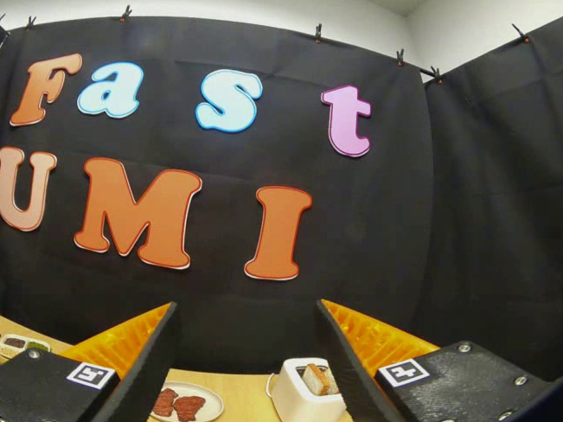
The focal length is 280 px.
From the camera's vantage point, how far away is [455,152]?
2.997ft

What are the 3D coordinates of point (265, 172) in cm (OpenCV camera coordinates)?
(-4.6, -13.2, 83.2)

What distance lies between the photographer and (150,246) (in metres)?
0.729

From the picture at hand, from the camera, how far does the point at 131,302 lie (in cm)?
71.5

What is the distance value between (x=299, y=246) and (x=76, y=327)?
82.2 centimetres

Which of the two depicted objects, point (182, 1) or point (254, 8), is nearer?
point (182, 1)

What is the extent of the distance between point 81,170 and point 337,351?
882mm

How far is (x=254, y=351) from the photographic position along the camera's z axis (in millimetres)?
804

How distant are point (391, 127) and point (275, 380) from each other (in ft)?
3.577

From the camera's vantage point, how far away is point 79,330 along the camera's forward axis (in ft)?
2.182

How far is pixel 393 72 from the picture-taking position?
1.031 meters

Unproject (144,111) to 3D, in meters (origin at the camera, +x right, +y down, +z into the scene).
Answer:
(-0.428, -0.353, 0.742)

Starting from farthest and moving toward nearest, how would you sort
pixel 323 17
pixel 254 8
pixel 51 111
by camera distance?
1. pixel 323 17
2. pixel 254 8
3. pixel 51 111

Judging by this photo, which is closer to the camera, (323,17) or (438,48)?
(323,17)

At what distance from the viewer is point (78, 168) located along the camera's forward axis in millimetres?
682

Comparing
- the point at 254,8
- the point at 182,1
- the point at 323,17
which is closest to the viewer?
the point at 182,1

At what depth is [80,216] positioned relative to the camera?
2.243ft

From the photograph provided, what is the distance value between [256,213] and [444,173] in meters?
0.756

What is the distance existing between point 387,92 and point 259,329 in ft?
3.672

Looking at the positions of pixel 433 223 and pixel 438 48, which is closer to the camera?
pixel 433 223

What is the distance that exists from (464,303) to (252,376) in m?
0.725

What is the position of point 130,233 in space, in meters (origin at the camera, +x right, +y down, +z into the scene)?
(-0.432, 0.083, 0.713)

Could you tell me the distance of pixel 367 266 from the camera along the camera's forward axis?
35.74 inches
